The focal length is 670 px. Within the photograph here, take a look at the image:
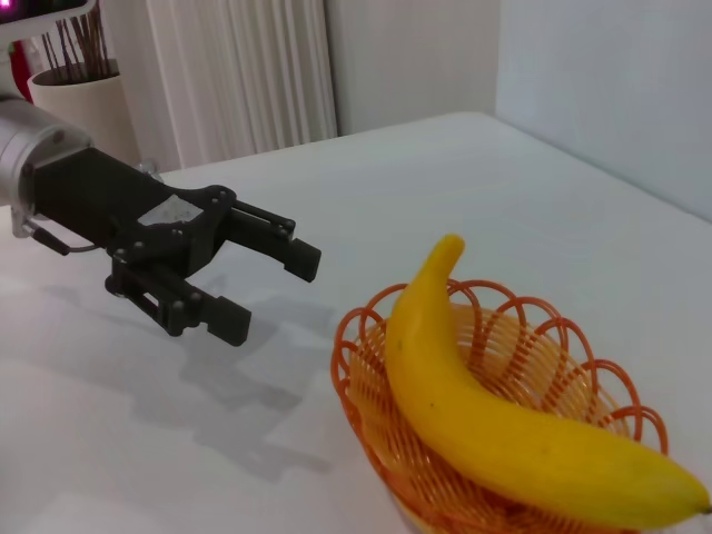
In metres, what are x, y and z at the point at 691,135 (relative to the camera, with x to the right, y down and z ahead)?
(0.256, -0.104, 0.531)

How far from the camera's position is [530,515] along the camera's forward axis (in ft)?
0.97

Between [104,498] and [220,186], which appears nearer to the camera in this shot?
[104,498]

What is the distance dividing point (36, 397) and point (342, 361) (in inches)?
7.75

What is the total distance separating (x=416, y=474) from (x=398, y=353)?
0.189ft

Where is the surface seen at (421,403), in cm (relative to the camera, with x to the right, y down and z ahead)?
(2.7, 6.2, 31.2)

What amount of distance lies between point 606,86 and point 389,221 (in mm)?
233

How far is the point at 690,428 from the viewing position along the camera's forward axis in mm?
340

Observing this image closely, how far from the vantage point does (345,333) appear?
1.410ft

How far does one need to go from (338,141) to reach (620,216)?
33.0 cm

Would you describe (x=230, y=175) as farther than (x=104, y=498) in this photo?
Yes

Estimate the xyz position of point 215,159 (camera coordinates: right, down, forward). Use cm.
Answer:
(-36.0, -26.5, 164.4)

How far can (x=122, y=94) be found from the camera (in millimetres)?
1959

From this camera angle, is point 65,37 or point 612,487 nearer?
point 612,487

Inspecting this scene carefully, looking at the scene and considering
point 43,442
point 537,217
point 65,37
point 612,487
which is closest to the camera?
point 612,487

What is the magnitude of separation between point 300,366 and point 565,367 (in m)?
0.15

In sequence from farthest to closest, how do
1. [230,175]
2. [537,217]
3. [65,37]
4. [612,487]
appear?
[65,37] > [230,175] > [537,217] > [612,487]

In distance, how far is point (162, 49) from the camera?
58.89 inches

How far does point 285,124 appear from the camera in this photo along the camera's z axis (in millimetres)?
1640

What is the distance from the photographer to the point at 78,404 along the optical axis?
0.40m

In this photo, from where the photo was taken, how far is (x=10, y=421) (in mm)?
388

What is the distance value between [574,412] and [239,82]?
1384mm

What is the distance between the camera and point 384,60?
52.79 inches
